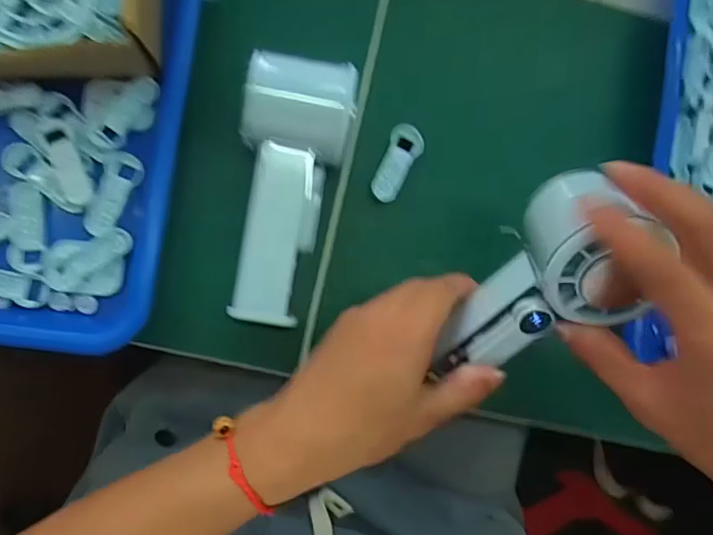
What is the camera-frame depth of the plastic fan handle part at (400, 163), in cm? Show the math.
Edge pixels: (413, 125), (382, 203)
Real size parallel to the image plane ≈ 5.3 cm
Size in the image = √((413 - 382)² + (203 - 125)²) = 84 px
Focal length ≈ 540 px
Depth = focal length × real size / size in the image = 540 × 5.3 / 84 = 34.1 cm
